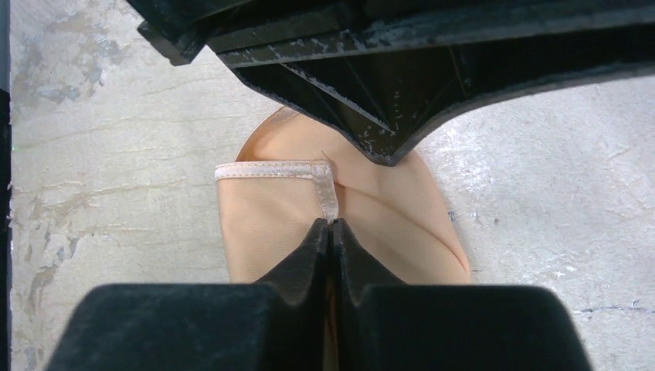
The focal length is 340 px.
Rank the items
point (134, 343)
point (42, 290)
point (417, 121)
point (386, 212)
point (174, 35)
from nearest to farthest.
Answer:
point (134, 343), point (174, 35), point (417, 121), point (386, 212), point (42, 290)

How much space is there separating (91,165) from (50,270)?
62mm

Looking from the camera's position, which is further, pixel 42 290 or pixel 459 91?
pixel 42 290

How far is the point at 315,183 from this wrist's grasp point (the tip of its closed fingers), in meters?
0.020

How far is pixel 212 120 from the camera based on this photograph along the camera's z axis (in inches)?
7.54

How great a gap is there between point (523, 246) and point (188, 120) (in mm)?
186

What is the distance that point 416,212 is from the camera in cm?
14.0

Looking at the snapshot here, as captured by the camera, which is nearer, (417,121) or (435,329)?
(435,329)

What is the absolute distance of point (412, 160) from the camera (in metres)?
0.149

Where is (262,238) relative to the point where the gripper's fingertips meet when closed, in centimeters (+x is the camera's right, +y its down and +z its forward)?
(-3.1, 0.6, 0.1)

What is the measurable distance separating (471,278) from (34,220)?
0.237 m

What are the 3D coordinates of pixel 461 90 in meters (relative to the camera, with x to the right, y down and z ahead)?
(0.026, -0.021, 0.069)

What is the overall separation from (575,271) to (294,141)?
5.26 inches

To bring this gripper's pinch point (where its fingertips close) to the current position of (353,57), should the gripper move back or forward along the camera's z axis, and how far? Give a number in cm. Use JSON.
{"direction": "back", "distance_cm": 6.3}

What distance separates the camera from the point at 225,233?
157 millimetres

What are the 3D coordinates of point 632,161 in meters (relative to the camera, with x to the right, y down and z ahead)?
(0.133, -0.013, 0.148)

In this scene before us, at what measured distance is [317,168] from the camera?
5.93 inches

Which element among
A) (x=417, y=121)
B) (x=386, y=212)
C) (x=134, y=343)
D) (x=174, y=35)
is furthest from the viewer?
(x=386, y=212)

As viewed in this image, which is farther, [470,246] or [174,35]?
[470,246]

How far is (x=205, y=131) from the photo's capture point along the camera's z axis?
19.0 centimetres

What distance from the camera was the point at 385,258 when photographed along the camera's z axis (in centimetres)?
14.0

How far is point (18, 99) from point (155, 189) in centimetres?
13.6

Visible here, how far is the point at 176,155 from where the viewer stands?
0.188 meters

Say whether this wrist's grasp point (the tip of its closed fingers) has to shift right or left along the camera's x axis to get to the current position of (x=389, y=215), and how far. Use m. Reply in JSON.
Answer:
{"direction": "right", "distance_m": 0.025}

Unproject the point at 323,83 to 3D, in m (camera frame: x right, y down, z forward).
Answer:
(-0.003, -0.029, 0.089)

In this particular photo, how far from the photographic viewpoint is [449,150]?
163mm

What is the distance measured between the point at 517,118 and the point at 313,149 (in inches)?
3.97
